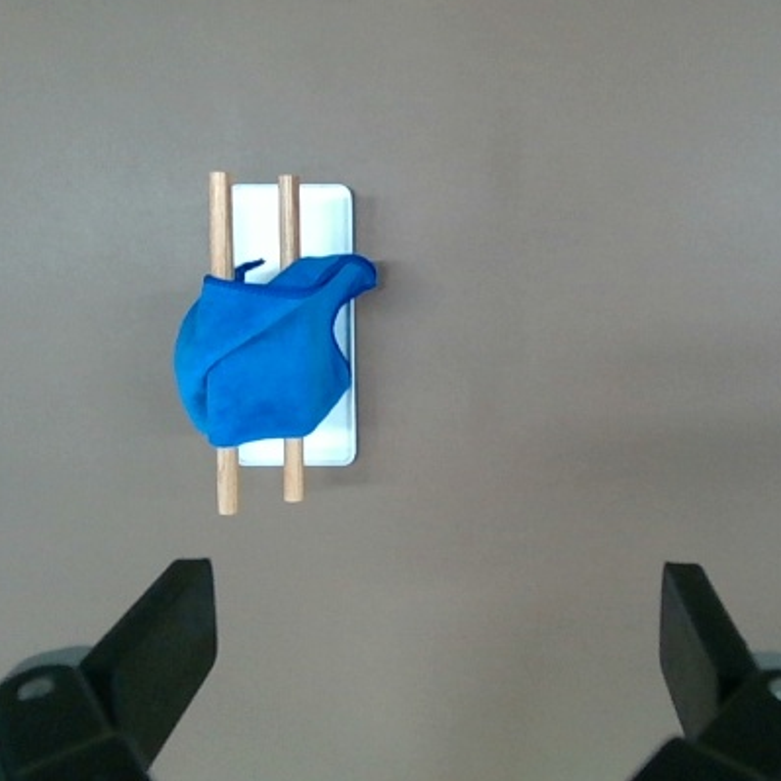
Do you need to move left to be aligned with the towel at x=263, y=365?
yes

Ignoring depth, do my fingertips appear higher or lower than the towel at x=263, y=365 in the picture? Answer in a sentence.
The fingertips are lower in the picture.

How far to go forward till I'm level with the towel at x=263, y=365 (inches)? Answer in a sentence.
In the pointing direction, the distance still to close between the jaws and the towel at x=263, y=365 is 14.4 inches.

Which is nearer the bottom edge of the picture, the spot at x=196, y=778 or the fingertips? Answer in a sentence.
The spot at x=196, y=778 is nearer the bottom of the picture than the fingertips.

